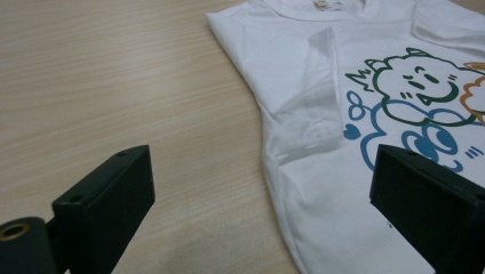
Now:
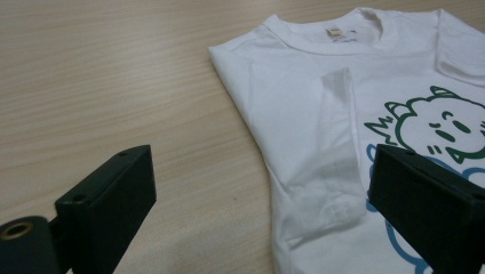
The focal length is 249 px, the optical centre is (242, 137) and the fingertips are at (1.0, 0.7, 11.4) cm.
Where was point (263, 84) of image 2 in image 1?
[256, 43]
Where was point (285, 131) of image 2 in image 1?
[275, 77]
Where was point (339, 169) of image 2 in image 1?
[319, 97]
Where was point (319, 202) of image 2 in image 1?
[303, 126]
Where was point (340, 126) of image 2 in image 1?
[323, 73]
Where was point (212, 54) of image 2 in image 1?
[209, 19]
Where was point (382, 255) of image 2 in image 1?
[356, 169]
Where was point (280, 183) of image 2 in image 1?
[270, 113]
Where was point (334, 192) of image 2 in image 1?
[316, 118]
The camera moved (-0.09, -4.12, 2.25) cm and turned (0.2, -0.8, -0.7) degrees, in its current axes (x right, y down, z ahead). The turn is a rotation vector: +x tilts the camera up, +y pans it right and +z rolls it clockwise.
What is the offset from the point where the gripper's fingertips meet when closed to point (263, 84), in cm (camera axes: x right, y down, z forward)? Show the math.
Match in image 1: (256, 43)
Lens distortion: small
With the camera's turn undone = (256, 43) rotated by (-0.2, 0.8, 0.7) degrees = (261, 44)
Parallax in y = 44 - 84 = -40 px
Pixels from centre = 44 - 137 = -93 px
Depth = (focal length · move down - pixels from centre · move ahead) / parallax = (249 · (-4.12) - (-93) · 2.25) / (-40) = (-1025.88 - (-209.25)) / (-40) = -816.63 / (-40) = 20.4 cm
Right of the camera = (x - centre x) · depth / focal length = (263 - 242) · 20.4 / 249 = 1.7 cm
Down from the camera = (y - centre y) · depth / focal length = (84 - 137) · 20.4 / 249 = -4.3 cm
Offset = (right, down, depth) - fingertips = (1.7, -4.3, 20.4) - (1.0, 0.7, 11.4) = (0.7, -5.0, 9.0) cm
Is that point where the fingertips would close? no
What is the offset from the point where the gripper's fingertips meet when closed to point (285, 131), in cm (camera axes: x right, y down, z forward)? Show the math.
Match in image 1: (275, 77)
Lens distortion: small
With the camera's turn undone = (275, 77) rotated by (-0.2, 0.8, 0.7) degrees = (279, 78)
Parallax in y = 78 - 131 = -53 px
Pixels from centre = 78 - 137 = -59 px
Depth = (focal length · move down - pixels from centre · move ahead) / parallax = (249 · (-4.12) - (-59) · 2.25) / (-53) = (-1025.88 - (-132.75)) / (-53) = -893.13 / (-53) = 16.9 cm
Right of the camera = (x - centre x) · depth / focal length = (285 - 242) · 16.9 / 249 = 2.9 cm
Down from the camera = (y - centre y) · depth / focal length = (131 - 137) · 16.9 / 249 = -0.4 cm
Offset = (right, down, depth) - fingertips = (2.9, -0.4, 16.9) - (1.0, 0.7, 11.4) = (1.9, -1.1, 5.5) cm
Is that point where the fingertips would close? no
